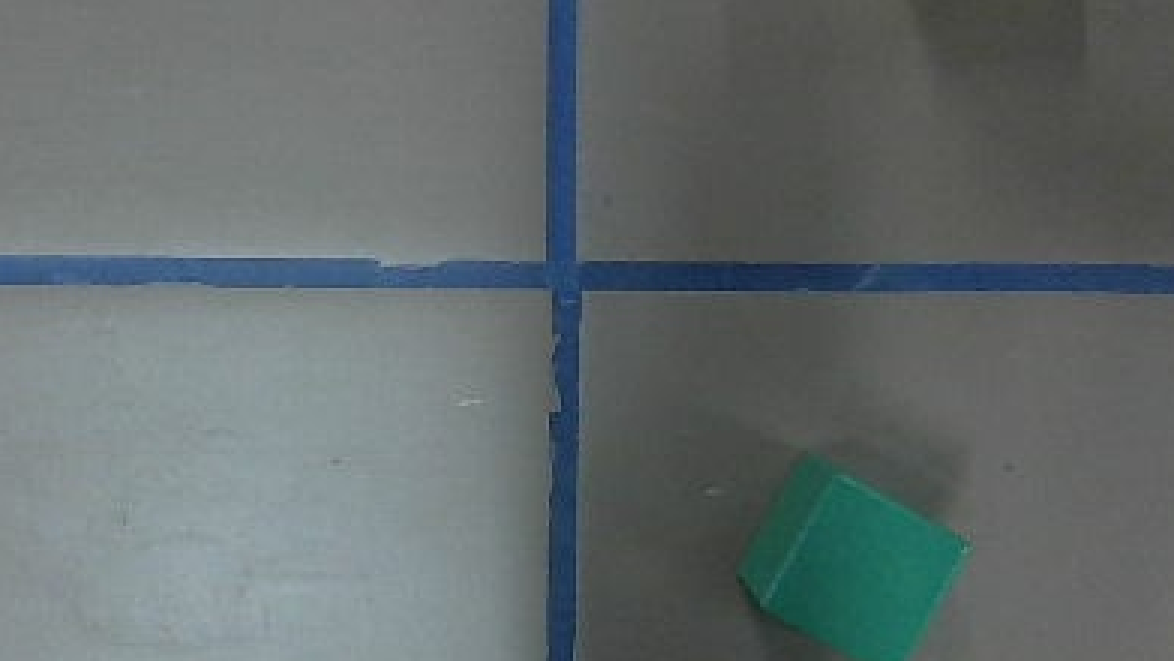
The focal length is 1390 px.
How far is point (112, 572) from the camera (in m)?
0.481
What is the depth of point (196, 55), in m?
0.469
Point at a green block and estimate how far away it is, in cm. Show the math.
Location: (845, 566)
Opposite edges: (764, 519), (932, 612)
Span in pixels = sqrt((932 - 764)**2 + (612 - 519)**2) = 192 px
Actual span ~ 6.1 cm
Depth = focal length * actual span / span in pixels = 1390 * 6.1 / 192 = 44.2 cm
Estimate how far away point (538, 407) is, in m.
0.477
